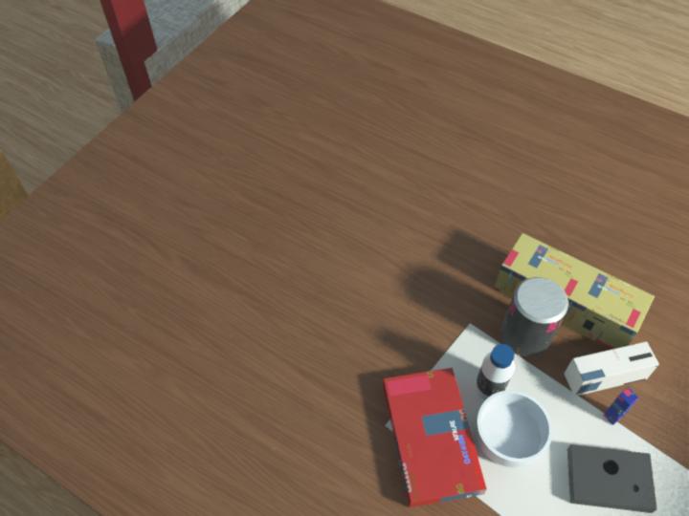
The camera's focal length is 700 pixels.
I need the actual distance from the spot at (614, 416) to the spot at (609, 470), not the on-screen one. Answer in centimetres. ~7.3 cm
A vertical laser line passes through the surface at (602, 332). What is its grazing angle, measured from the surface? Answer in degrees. ~0 degrees
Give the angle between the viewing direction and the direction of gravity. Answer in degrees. ~34 degrees
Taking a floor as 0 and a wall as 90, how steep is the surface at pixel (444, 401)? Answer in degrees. ~0 degrees
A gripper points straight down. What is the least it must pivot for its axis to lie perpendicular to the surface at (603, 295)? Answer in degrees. ~0 degrees
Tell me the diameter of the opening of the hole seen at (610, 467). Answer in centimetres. ~2.1 cm
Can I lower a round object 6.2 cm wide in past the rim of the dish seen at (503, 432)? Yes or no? yes
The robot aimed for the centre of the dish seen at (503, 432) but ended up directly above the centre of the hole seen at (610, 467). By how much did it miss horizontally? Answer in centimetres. ~13.3 cm
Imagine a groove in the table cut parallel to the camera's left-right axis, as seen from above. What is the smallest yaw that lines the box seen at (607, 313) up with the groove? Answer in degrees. ~33 degrees
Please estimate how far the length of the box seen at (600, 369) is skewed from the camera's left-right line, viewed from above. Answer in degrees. ~13 degrees
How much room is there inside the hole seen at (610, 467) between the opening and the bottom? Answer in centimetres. ~1.6 cm
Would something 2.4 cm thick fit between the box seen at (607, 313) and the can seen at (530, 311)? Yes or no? no
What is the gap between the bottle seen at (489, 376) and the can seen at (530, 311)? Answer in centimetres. ~4.6 cm
